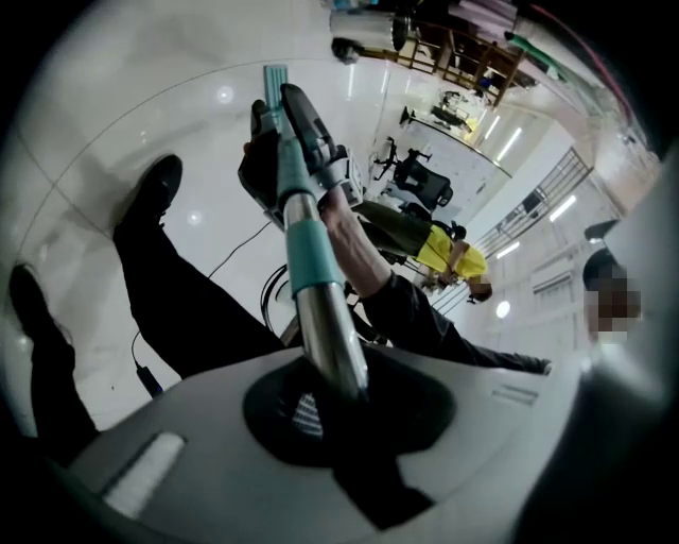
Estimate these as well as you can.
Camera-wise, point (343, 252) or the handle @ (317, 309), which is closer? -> Should be the handle @ (317, 309).
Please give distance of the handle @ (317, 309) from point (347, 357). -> My estimate is 29 millimeters.
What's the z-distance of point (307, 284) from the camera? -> Its depth is about 88 millimeters.
